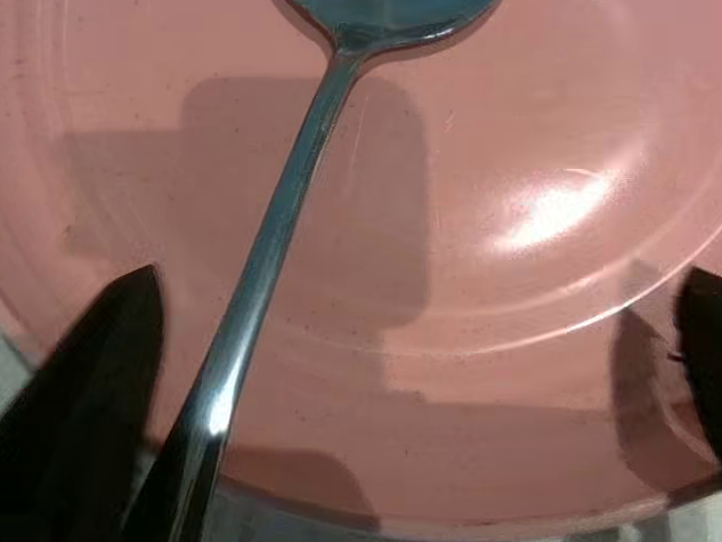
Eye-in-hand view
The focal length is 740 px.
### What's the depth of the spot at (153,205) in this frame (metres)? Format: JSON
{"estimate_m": 0.130}

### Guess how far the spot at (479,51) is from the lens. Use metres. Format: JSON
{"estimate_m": 0.142}

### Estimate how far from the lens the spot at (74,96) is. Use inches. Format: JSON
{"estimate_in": 5.3}

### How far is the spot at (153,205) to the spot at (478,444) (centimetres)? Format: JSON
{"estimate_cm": 6.8}

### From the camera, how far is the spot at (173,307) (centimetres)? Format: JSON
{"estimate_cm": 12.2}

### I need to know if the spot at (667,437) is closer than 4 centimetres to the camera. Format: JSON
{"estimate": false}

